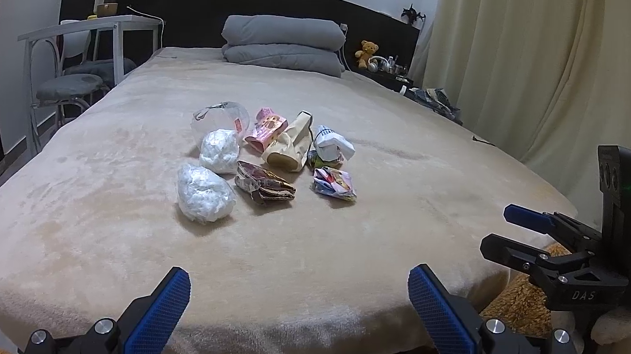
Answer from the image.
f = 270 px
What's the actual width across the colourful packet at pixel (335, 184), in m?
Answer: 0.052 m
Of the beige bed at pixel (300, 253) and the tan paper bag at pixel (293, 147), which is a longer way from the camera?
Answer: the tan paper bag
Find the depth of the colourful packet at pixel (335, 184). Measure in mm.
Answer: 331 mm
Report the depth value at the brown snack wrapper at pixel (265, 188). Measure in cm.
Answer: 27.9 cm
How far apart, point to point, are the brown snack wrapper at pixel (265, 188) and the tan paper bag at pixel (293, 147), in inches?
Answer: 3.6 in
